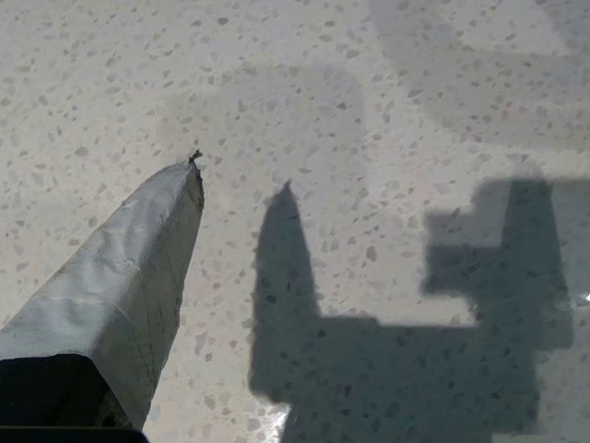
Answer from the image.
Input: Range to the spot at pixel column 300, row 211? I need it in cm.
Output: 17.8 centimeters
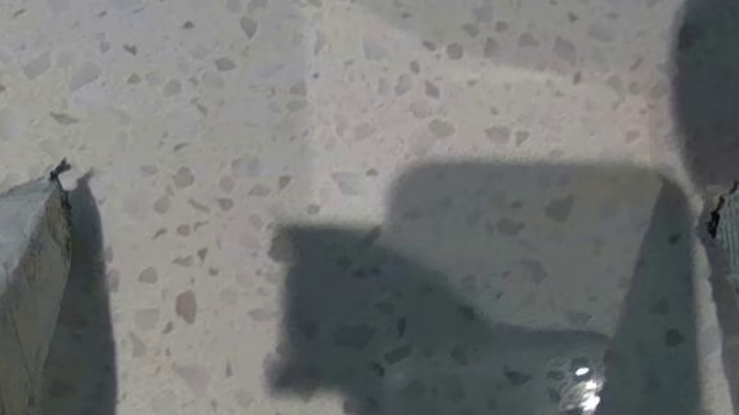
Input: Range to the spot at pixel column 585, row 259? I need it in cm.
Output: 13.6 centimeters
